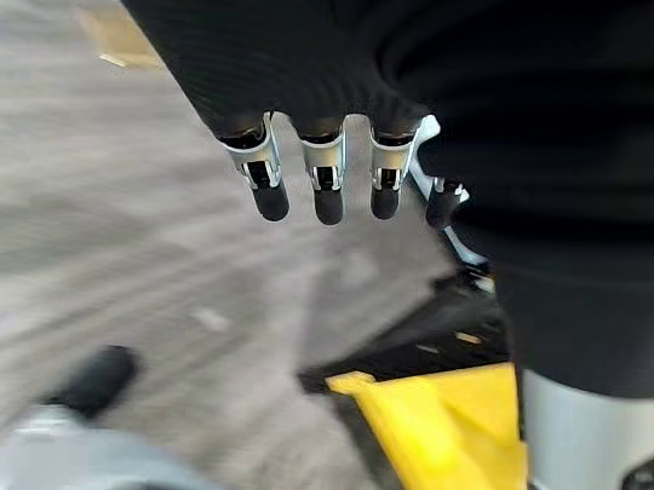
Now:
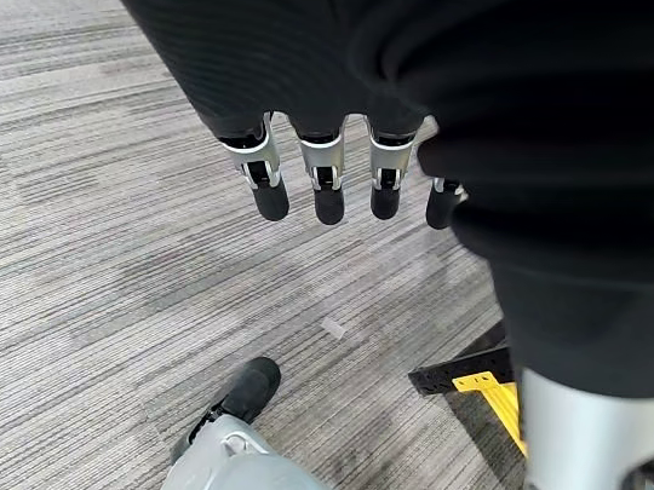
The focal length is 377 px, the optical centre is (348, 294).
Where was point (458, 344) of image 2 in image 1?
[346, 345]
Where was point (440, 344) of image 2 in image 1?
[328, 343]
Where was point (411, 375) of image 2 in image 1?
[296, 375]
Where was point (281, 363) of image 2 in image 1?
[140, 354]
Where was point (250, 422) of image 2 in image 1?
[90, 416]
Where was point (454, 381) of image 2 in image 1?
[327, 381]
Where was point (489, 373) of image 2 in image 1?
[361, 375]
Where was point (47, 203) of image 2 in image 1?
out of view
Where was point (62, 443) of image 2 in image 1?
out of view
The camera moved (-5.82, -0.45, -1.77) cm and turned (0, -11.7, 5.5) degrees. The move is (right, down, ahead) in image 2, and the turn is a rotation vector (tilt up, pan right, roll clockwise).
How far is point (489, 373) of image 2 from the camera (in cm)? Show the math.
Match in image 1: (361, 375)
Lens distortion: small
Without the rotation = (361, 375) rotated by (0, 11.7, -5.5) degrees = (448, 372)
Disparity in x = 448 - 489 = -41 px
Pixels from centre = 448 - 348 = 100 px
Depth = (focal length * move right - pixels from centre * move ahead) / disparity = (377 * (-5.82) - 100 * (-1.77)) / (-41) = (-2194.14 - (-177)) / (-41) = -2017.14 / (-41) = 49.2 cm
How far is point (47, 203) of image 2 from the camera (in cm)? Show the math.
Match in image 1: out of view, so can't triangulate
Estimated depth ≈ 56.1 cm
